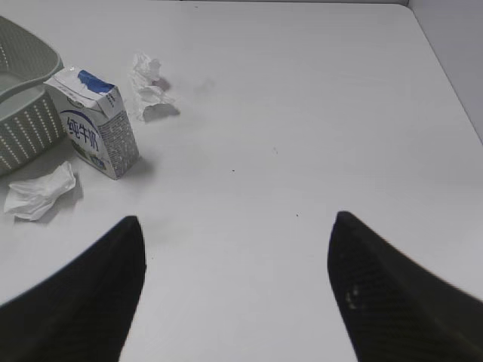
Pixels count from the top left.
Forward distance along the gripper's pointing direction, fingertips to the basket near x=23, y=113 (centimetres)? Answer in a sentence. The along-axis distance from the fingertips to the basket near x=23, y=113 works out to 27.9 cm.
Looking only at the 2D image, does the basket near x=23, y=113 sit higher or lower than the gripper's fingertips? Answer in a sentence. The basket near x=23, y=113 is higher in the 2D image.
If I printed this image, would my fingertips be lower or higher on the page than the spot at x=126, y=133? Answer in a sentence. The fingertips are lower in the image.
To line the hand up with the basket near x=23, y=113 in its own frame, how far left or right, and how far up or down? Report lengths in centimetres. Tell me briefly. Go 21.7 cm left and 3.5 cm down.
